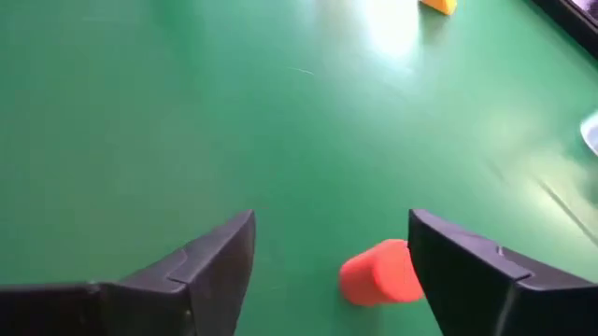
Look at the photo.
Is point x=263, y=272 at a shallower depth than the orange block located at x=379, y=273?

No

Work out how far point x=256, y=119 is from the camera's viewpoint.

0.246m

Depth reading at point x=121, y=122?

0.224m

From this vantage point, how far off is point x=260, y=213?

0.215m

